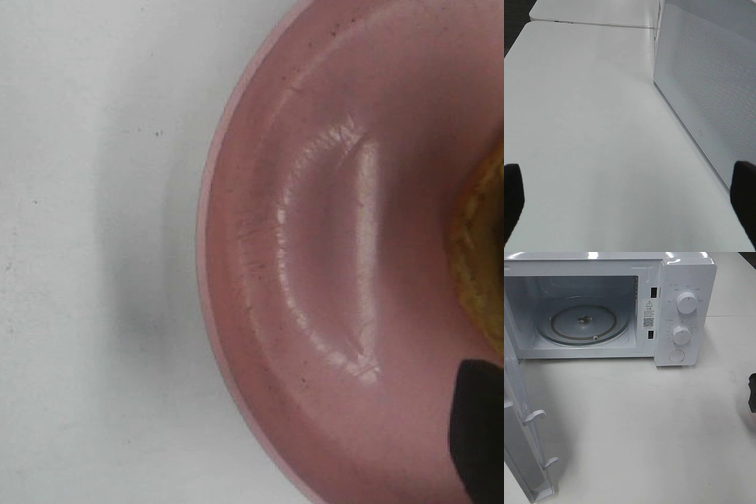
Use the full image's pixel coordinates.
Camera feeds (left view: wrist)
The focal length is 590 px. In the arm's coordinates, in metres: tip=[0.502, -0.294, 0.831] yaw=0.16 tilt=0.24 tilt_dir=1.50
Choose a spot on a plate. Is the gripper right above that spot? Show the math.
Plate: at (335, 294)
Spot straight below the gripper: (186, 319)
Gap right in the picture: about 0.051 m
Gap up in the picture: about 0.009 m
Picture right, in the arm's axes = (cos(yaw), sin(yaw)) = (cos(0.16), sin(0.16)) = (0.987, 0.159)
Picture up, in the arm's axes = (-sin(yaw), cos(yaw)) = (-0.159, 0.987)
Move = gap right * picture right + gap up * picture up = 0.051 * (0.987, 0.159) + 0.009 * (-0.159, 0.987) = (0.049, 0.017) m
New position = tip + move = (0.502, -0.294) + (0.049, 0.017) = (0.551, -0.277) m
Distance to move = sqrt(0.049^2 + 0.017^2) = 0.052 m
Lined up (within 0.02 m)? 0.052 >= 0.02, so no
